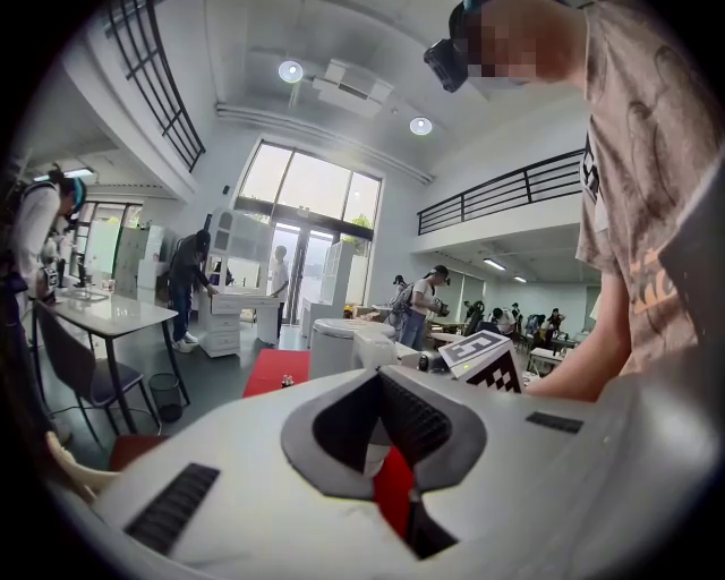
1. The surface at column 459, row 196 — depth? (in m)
3.189 m
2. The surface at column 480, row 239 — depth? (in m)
2.688 m
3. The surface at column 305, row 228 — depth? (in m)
3.387 m
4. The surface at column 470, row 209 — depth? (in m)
3.014 m
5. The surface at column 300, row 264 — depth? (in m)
3.371 m
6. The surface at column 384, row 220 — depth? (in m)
3.891 m
